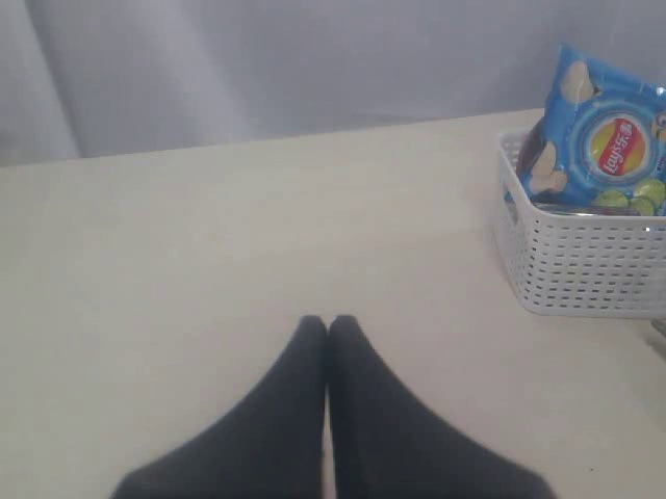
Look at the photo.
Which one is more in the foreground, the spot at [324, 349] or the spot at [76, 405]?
The spot at [324, 349].
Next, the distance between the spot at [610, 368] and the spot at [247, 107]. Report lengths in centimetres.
Approximately 51.9 centimetres.
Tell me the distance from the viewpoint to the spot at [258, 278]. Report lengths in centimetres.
Approximately 45.6 centimetres.
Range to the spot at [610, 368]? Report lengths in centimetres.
Approximately 34.9 centimetres.
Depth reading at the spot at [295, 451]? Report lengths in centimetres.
Approximately 6.4 centimetres.
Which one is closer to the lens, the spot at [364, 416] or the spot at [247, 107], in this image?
The spot at [364, 416].
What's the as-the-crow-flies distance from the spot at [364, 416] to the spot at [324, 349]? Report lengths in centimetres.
Approximately 2.7 centimetres.
